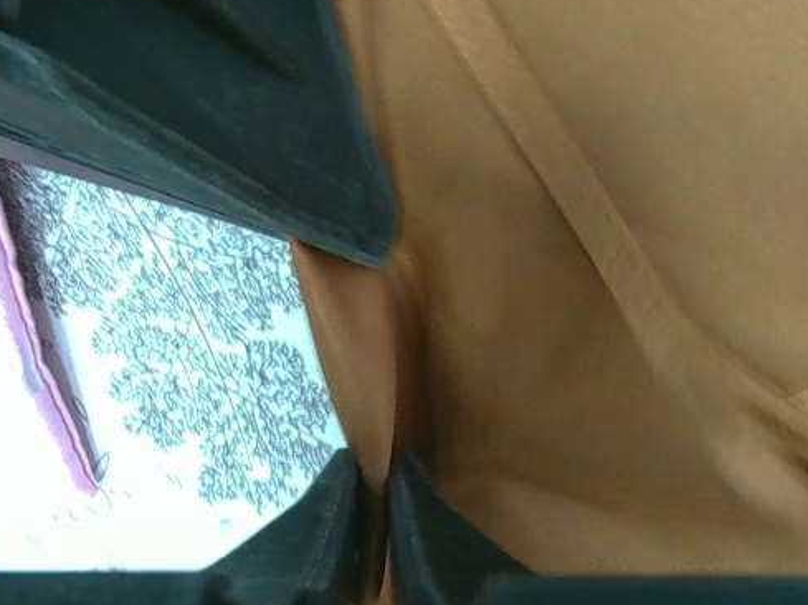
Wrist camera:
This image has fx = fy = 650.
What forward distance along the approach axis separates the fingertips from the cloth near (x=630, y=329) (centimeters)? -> Approximately 1 cm.
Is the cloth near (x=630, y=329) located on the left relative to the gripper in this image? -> No.
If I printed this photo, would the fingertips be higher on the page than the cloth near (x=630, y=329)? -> No.
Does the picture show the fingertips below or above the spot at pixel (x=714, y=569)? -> Above.
